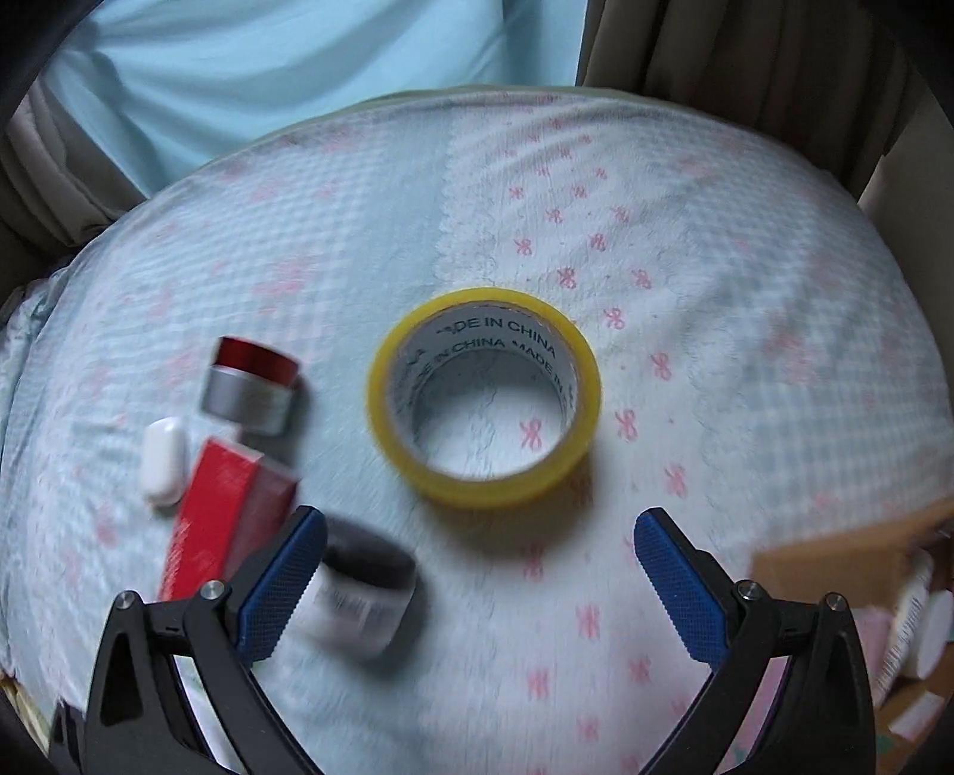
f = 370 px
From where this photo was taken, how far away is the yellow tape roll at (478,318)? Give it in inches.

about 6.6 inches

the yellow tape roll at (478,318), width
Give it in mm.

about 96 millimeters

